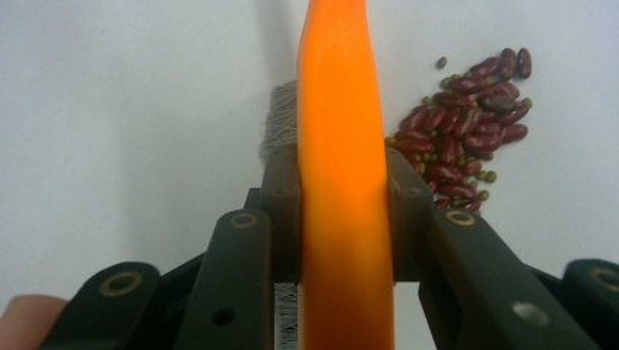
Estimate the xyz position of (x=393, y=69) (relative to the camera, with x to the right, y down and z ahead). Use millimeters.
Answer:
(42, -52, 156)

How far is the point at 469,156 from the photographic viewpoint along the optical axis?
0.477 feet

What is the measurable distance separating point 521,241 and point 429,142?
0.059 m

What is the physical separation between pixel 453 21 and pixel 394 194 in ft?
0.432

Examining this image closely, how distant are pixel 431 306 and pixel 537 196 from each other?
10.7 centimetres

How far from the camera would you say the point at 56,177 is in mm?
144

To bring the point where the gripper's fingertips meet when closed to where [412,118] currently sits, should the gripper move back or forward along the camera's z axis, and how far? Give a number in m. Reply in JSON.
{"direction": "forward", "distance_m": 0.036}

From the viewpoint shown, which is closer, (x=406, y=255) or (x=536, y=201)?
(x=406, y=255)

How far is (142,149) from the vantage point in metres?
0.147

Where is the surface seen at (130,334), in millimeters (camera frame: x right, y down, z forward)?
(-26, 24, 47)

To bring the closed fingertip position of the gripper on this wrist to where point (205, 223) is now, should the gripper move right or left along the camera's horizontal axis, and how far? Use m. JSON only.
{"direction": "left", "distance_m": 0.055}

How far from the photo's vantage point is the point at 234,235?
0.219 feet

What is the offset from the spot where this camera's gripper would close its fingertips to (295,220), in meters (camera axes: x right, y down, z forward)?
(-0.012, 0.004, -0.039)

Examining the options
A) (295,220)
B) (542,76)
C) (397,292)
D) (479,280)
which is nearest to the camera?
(479,280)

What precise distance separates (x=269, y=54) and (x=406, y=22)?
72mm

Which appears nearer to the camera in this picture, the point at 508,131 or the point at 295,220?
the point at 295,220

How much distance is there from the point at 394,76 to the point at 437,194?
0.060 metres

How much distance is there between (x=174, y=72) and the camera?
0.155m

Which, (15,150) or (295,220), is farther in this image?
(15,150)

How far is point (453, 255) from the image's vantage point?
0.060 meters

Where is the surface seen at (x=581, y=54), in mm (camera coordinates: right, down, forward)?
(136, -60, 158)

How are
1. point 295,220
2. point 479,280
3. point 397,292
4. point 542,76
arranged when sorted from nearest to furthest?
point 479,280 < point 295,220 < point 397,292 < point 542,76

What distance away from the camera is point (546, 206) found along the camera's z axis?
142mm

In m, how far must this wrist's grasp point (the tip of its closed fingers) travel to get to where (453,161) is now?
0.065

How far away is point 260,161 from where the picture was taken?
14.6cm

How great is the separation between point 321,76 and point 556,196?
0.439ft

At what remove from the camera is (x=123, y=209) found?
5.56 inches
